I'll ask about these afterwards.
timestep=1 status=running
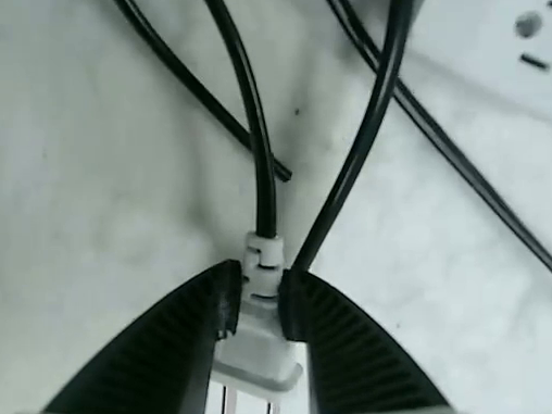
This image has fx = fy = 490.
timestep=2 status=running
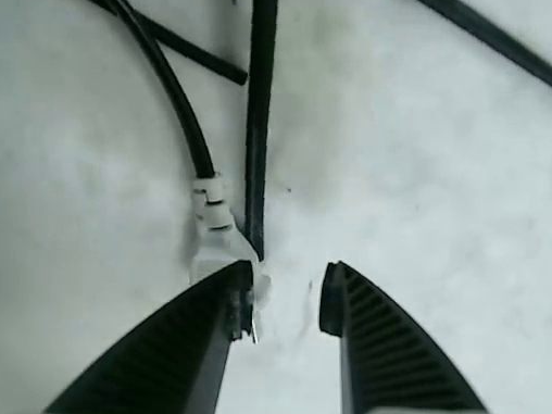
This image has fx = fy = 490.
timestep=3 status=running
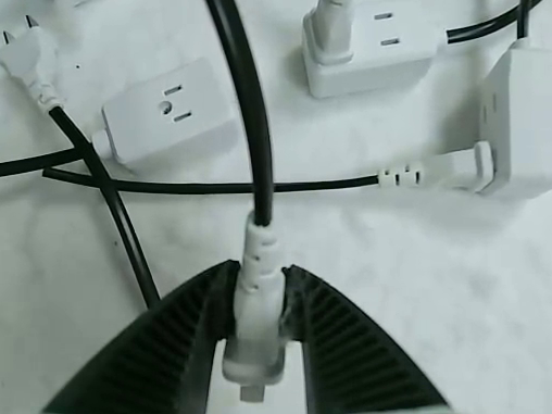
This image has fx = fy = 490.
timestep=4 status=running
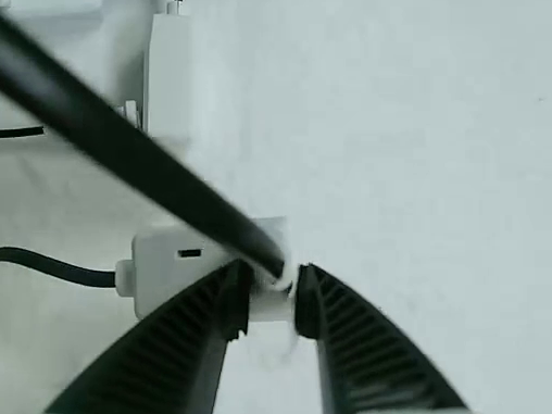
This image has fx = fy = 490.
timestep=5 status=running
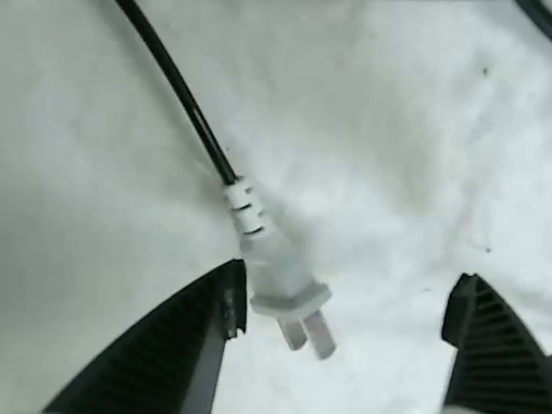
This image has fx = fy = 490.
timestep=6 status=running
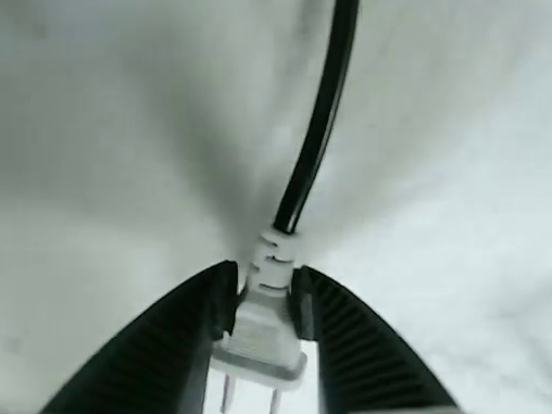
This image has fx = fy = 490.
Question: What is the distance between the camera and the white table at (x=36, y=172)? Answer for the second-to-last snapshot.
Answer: Depth: 13.1 centimetres.

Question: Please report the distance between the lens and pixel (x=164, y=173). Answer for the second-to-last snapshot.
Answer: It's about 13.0 centimetres away.

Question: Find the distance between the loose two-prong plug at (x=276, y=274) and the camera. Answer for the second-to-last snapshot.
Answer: Estimated at 13.5 centimetres.

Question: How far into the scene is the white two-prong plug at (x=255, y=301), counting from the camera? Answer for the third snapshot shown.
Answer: Close to 11.8 centimetres.

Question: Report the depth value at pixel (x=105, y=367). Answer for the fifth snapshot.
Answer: Roughly 9.0 centimetres.

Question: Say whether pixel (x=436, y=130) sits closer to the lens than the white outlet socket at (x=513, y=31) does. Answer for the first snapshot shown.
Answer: No

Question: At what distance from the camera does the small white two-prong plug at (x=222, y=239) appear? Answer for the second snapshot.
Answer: 14.1 centimetres or so.

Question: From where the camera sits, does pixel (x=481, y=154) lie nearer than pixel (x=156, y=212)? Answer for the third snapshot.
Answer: Yes

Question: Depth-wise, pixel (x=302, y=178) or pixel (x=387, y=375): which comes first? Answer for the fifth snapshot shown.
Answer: Pixel (x=302, y=178).

